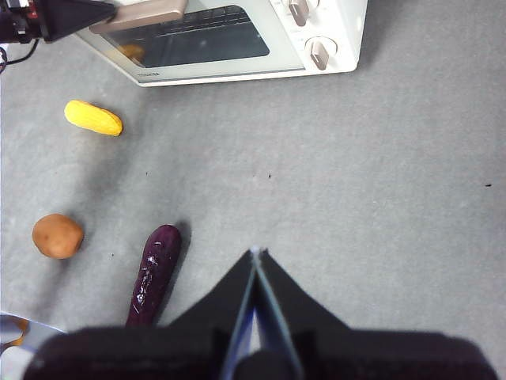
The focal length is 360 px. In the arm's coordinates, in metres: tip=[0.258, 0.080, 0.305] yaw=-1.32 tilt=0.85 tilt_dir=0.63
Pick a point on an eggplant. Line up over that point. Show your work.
Eggplant: pixel (152, 272)
Going straight down, the gripper lands at: (363, 312)
Gap right in the picture ~ -0.257 m
Gap up in the picture ~ 0.051 m
Picture right, in the arm's axes = (cos(yaw), sin(yaw)) = (cos(-1.32), sin(-1.32)) = (0.248, -0.969)
Picture up, in the arm's axes = (-sin(yaw), cos(yaw)) = (0.969, 0.248)
Move = gap right * picture right + gap up * picture up = -0.257 * (0.248, -0.969) + 0.051 * (0.969, 0.248) = (-0.014, 0.262) m
Goal = tip + move = (0.258, 0.080) + (-0.014, 0.262) = (0.244, 0.342) m
Length of the move = sqrt((-0.014)**2 + 0.262**2) = 0.262 m
Lined up before the move (within 0.02 m)? 0.262 >= 0.02, so no
